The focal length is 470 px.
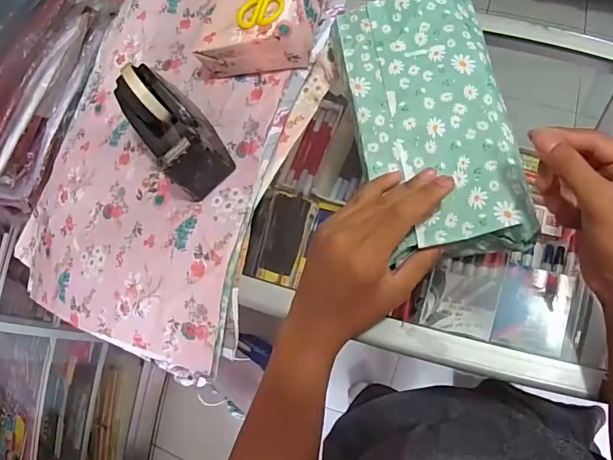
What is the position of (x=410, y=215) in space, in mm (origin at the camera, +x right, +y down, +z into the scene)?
(71, -10, 318)

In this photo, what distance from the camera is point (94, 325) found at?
1.686 feet

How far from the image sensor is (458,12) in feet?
1.330

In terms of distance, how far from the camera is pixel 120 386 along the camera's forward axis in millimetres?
1535

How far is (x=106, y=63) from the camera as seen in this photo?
23.98 inches

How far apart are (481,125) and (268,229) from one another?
395 millimetres

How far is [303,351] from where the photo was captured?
1.218 feet

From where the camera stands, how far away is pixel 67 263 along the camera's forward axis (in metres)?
0.543

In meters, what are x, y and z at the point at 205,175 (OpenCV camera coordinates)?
(-0.108, -0.058, 0.494)

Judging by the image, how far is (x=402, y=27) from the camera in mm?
419

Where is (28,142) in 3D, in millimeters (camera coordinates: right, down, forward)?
(-401, -123, 580)

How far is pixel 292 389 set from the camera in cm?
37.5

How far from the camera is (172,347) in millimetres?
489
